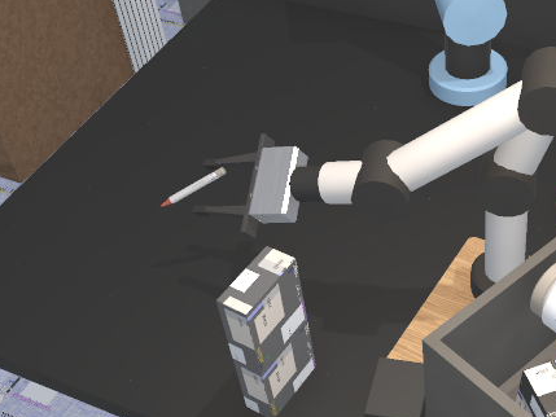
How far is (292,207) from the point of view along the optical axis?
41.98 inches

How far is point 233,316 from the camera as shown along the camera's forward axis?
948 mm

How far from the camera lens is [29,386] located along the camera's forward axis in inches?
80.42

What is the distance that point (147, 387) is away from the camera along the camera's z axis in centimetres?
111.8

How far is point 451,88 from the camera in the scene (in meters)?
1.39

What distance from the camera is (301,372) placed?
3.530 ft

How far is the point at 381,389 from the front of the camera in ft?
3.36

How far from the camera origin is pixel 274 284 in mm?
955

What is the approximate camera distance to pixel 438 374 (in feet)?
2.97
